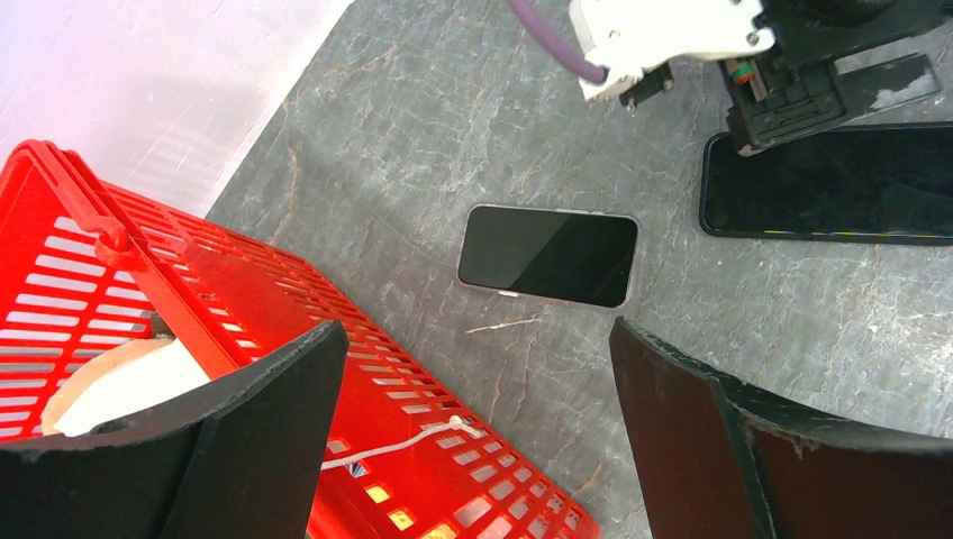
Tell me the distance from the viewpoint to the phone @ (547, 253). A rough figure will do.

about 39cm

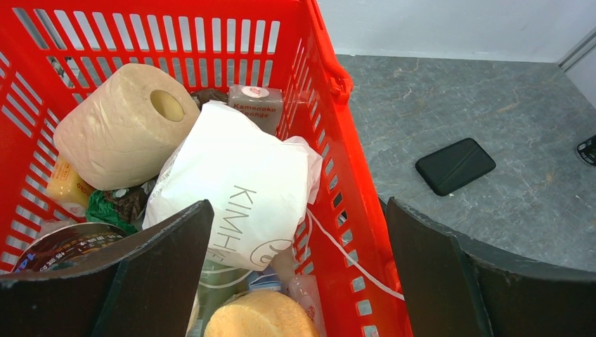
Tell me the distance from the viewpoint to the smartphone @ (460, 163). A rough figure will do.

about 54cm

